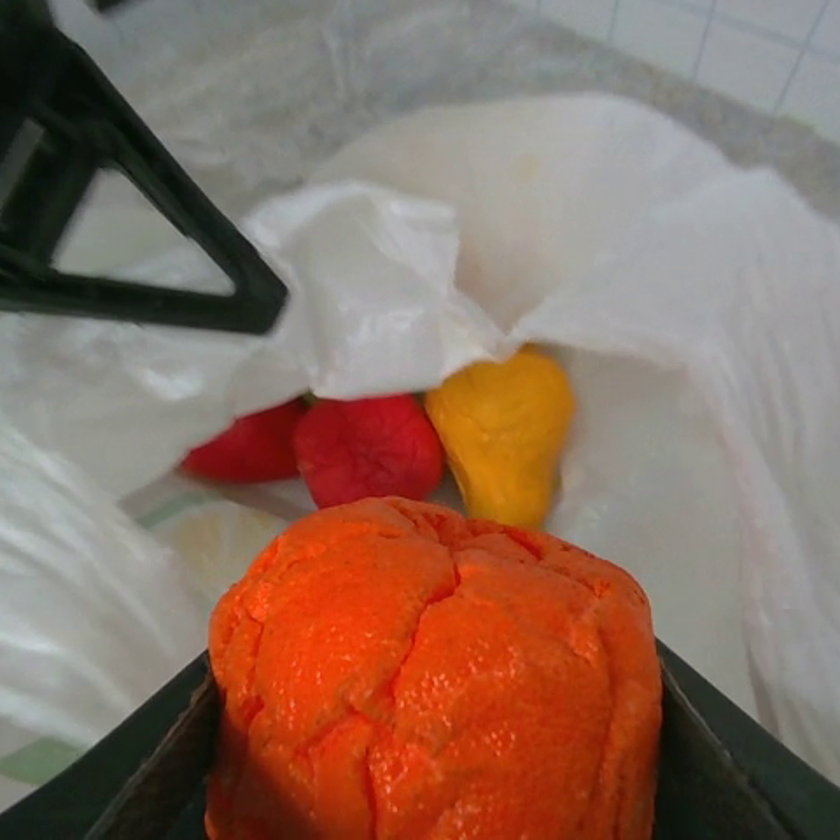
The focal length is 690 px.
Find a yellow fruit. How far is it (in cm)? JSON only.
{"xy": [506, 429], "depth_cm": 27.5}
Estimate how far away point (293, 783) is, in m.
0.068
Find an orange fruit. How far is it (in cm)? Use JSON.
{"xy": [434, 676], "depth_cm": 6.6}
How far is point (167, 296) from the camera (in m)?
0.176
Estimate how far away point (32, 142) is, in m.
0.156
